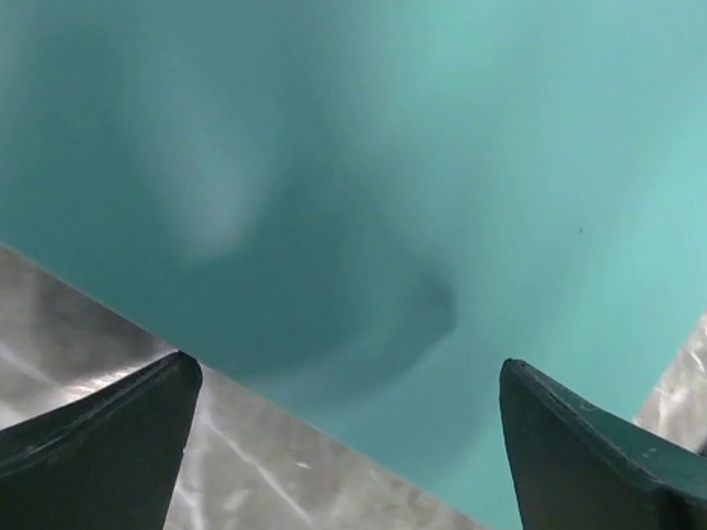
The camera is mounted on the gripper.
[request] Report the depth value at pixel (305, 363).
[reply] 6.5 in
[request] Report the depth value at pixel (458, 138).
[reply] 6.5 in
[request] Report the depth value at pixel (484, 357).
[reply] 7.6 in
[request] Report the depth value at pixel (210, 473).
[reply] 6.8 in
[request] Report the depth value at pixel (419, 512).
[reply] 8.6 in
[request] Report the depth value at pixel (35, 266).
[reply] 5.4 in
